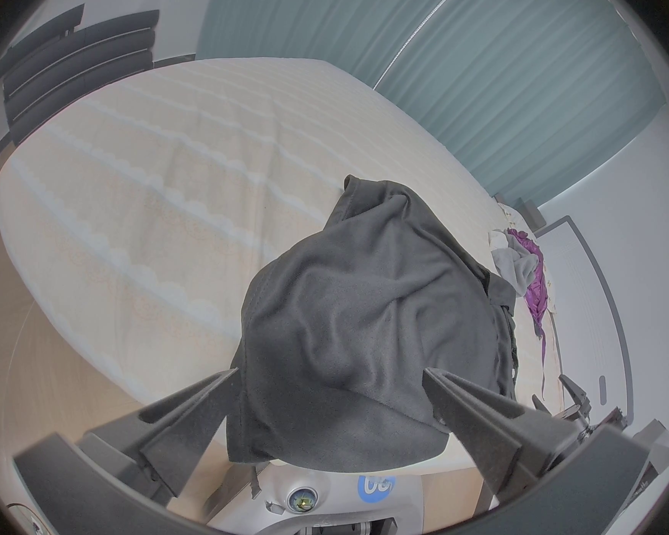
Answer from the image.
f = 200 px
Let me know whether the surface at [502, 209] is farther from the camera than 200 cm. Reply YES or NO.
NO
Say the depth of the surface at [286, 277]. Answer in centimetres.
about 16.0 cm
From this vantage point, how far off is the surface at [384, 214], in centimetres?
about 25.9 cm
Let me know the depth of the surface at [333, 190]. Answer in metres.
about 0.264 m
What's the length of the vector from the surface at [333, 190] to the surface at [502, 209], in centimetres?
about 156.2 cm
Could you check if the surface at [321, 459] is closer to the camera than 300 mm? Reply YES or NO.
YES
